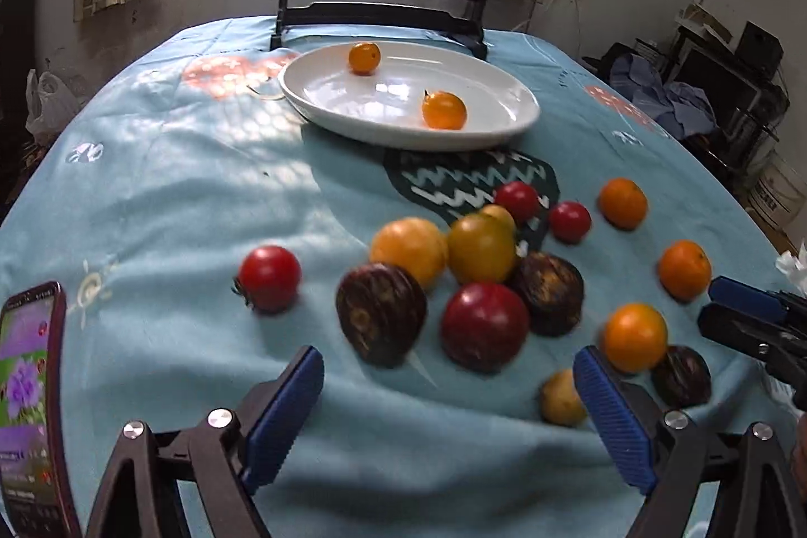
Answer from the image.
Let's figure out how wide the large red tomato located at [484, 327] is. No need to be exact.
About 4 centimeters
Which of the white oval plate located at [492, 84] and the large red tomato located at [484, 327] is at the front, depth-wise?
The large red tomato
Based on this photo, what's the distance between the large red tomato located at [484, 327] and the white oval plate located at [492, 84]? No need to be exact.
About 33 centimeters
